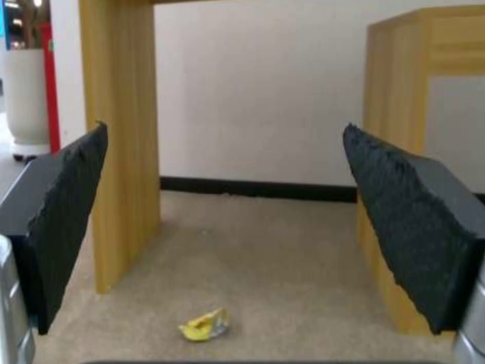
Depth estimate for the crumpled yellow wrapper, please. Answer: 29.1 inches
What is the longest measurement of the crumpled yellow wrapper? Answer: 4.3 inches
